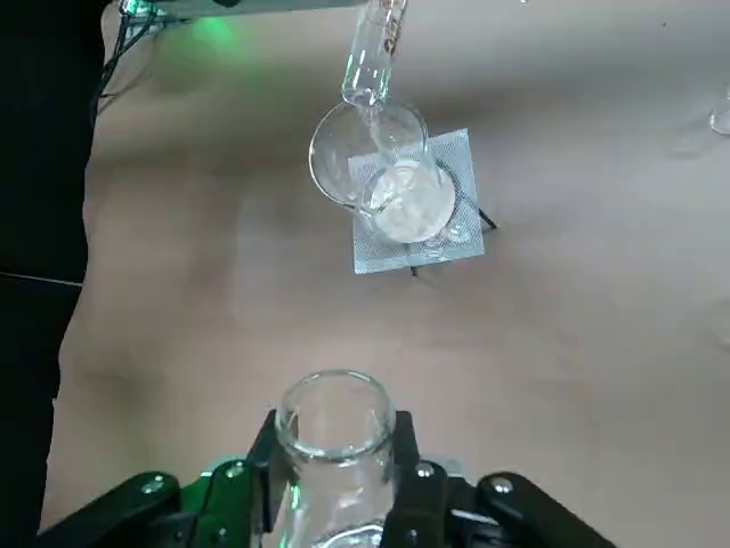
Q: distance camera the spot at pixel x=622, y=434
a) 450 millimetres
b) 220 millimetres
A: a
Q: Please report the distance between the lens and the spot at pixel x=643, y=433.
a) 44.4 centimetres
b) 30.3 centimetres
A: a
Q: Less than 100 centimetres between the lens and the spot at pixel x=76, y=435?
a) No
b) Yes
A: b
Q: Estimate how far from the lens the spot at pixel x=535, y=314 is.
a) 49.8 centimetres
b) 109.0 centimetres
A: a
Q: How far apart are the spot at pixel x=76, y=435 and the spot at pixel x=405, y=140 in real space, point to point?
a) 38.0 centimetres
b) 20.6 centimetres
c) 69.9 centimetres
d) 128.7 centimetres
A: c
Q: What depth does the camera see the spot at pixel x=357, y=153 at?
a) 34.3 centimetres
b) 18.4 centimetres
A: a
